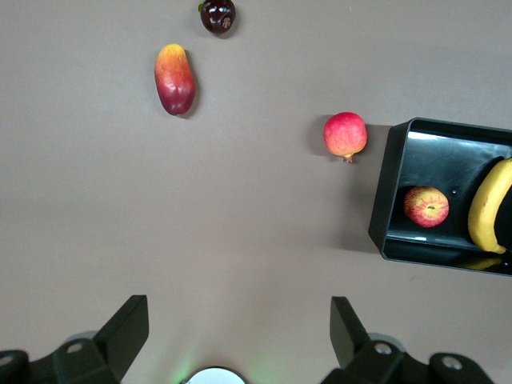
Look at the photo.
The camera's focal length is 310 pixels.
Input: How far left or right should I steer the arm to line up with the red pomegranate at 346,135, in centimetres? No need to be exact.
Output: Right 16 cm
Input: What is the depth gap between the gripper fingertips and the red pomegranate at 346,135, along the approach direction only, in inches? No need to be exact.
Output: About 15 in
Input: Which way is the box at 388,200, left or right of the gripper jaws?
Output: Right
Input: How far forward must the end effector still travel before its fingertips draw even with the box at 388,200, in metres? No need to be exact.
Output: About 0.37 m
